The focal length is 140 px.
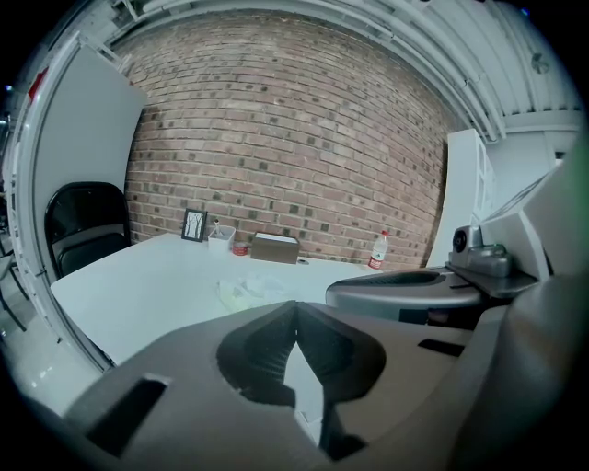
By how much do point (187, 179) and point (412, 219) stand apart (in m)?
1.37

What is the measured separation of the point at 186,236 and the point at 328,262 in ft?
2.35

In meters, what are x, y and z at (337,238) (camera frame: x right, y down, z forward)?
(0.230, 0.025, 0.733)

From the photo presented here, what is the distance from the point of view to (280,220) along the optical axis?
66.6cm

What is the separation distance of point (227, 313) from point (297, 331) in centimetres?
24.3

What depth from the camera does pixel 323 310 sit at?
0.08 m

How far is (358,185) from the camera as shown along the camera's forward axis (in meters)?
0.68

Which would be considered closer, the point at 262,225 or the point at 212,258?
the point at 212,258

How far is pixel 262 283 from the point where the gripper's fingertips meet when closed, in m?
0.20

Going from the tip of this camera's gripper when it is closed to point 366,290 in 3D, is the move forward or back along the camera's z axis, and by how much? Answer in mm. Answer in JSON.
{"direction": "back", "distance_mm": 28}

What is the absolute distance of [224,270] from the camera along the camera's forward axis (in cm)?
42.2

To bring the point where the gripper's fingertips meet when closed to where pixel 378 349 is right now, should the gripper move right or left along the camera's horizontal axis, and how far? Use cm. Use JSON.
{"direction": "right", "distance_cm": 2.4}

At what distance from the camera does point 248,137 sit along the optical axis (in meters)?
0.55

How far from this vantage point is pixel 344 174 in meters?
0.66

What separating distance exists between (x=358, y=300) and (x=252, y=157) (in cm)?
67.7

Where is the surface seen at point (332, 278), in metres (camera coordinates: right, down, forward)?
(0.152, 0.178, 0.534)

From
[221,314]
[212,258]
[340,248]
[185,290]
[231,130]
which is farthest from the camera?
[340,248]

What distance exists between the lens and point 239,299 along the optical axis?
243mm

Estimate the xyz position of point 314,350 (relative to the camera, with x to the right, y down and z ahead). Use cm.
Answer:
(1.3, 8.0, 7.7)

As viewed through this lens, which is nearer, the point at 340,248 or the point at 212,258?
the point at 212,258

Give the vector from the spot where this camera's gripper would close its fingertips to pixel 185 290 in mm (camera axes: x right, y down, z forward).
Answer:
(-285, 89, 174)

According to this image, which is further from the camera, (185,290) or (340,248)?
(340,248)

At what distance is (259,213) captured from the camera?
64.3 cm

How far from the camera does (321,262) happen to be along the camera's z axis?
2.222 ft

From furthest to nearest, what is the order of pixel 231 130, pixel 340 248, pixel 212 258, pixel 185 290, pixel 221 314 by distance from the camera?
1. pixel 340 248
2. pixel 231 130
3. pixel 212 258
4. pixel 185 290
5. pixel 221 314

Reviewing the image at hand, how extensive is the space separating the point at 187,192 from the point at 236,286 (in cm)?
58.9

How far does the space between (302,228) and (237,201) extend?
0.34 metres
